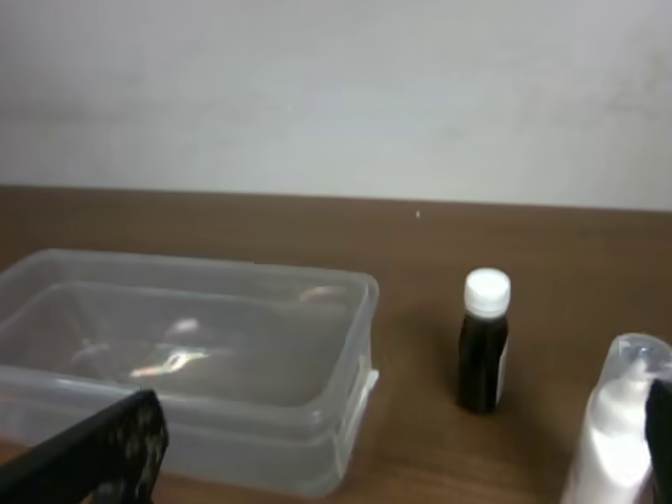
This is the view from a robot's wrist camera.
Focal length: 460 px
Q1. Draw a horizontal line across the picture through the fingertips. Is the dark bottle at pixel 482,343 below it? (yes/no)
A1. No

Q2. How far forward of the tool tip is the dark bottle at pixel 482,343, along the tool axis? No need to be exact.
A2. 19 cm

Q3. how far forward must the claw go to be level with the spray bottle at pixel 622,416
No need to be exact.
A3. 9 cm

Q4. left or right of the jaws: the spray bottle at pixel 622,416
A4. Right

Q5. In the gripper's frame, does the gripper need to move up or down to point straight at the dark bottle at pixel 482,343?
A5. Down

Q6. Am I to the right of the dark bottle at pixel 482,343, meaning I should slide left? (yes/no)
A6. No

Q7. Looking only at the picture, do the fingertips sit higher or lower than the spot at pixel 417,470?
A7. Higher

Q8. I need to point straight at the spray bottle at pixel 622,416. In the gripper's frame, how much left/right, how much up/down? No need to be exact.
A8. 11 cm to the right and 9 cm down

